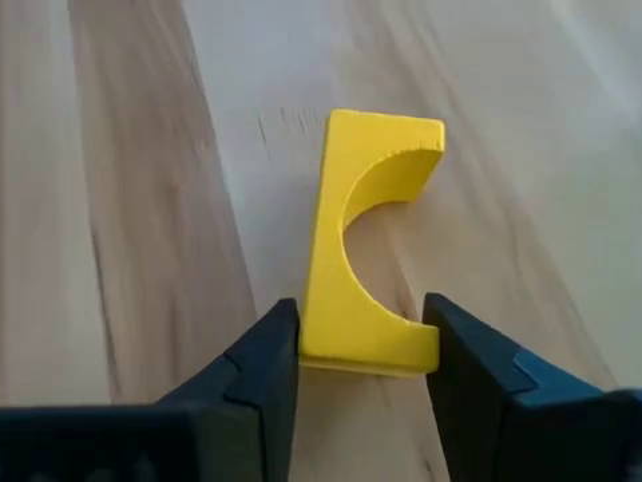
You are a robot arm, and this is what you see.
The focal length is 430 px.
Operator: Length of the straight line joining point x=48, y=351 and point x=154, y=371, in cm?
Robot: about 3.2 centimeters
Operator: Find the real distance, not the image one, between point x=328, y=392 and point x=206, y=268. I need it in cm.
Robot: about 5.1 centimeters
Operator: How far does the camera sit from point x=328, y=392, in cm?
Robot: about 11.8 centimeters
Operator: Between point x=503, y=78 and point x=155, y=248, which is further from where the shot was taken?
Robot: point x=503, y=78
Operator: Please tell me the depth of point x=48, y=351 as seen from the camera. I need it in cm.
Robot: about 12.2 centimeters
